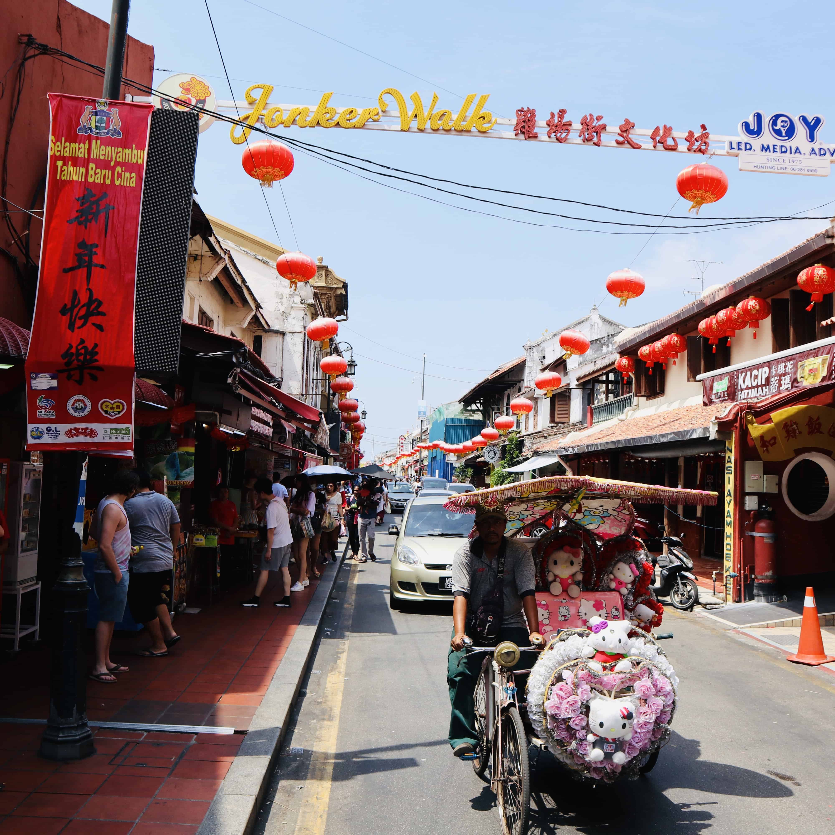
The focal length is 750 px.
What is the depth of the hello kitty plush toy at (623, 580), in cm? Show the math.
Opposite edges: (630, 562), (615, 590)
Physical size ≈ 22.6 cm
Size in the image = sqrt((630 - 615)^2 + (590 - 562)^2) = 32 px
Distance = focal length * physical size / size in the image = 750 * 22.6 / 32 = 529.7 cm
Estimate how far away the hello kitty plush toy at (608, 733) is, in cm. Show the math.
Opposite edges: (605, 695), (596, 762)
Physical size ≈ 34.3 cm
Size in the image = sqrt((605 - 596)^2 + (762 - 695)^2) = 68 px
Distance = focal length * physical size / size in the image = 750 * 34.3 / 68 = 378.3 cm
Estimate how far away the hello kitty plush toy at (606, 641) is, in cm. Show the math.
Opposite edges: (598, 617), (598, 672)
Physical size ≈ 29.8 cm
Size in the image = 672 - 617 = 55 px
Distance = focal length * physical size / size in the image = 750 * 29.8 / 55 = 406.4 cm
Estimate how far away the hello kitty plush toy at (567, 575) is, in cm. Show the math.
Opposite edges: (569, 546), (570, 596)
Physical size ≈ 35.8 cm
Size in the image = sqrt((570 - 569)^2 + (596 - 546)^2) = 50 px
Distance = focal length * physical size / size in the image = 750 * 35.8 / 50 = 537.0 cm
